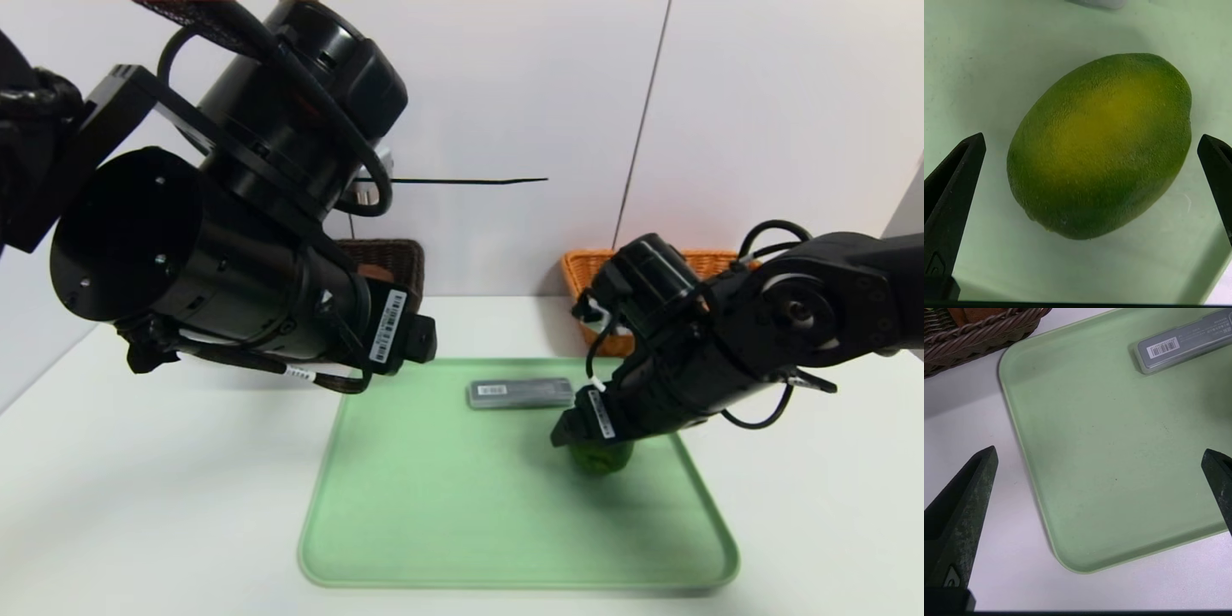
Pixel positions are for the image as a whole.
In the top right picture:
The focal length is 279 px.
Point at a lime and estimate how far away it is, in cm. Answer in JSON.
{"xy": [1100, 145], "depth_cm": 9.3}
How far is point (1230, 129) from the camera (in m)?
0.145
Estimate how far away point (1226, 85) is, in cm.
13.9
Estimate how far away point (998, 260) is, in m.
0.182
